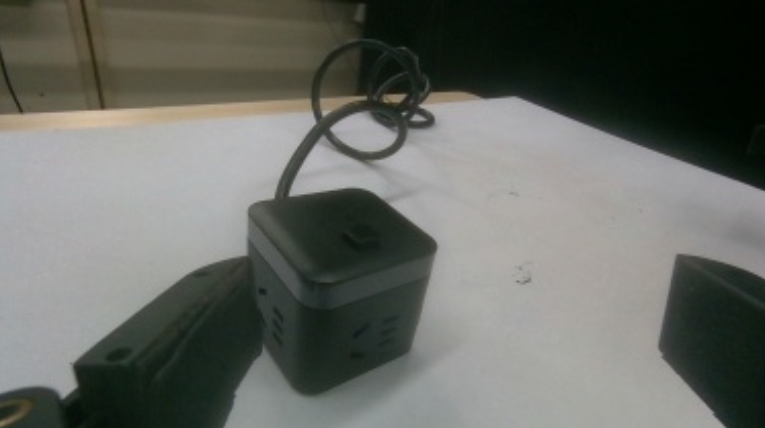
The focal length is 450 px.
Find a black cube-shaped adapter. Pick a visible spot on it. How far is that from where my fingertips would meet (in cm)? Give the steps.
Where the fingertips would meet: at (454, 275), depth ≈ 11.4 cm
Black cube-shaped adapter: at (341, 254), depth ≈ 15.7 cm
Ahead = object depth − fingertip depth = 15.7 − 11.4 = 4.3 cm
Right of the fingertips ≈ -3.6 cm
Down from the fingertips ≈ -0.4 cm
Total distance = √(ahead² + right² + down²) = √(4.3² + (-3.6)² + (-0.4)²) = 5.6 cm
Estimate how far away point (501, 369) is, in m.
0.21
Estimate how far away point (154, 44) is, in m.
1.29
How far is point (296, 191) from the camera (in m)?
0.31
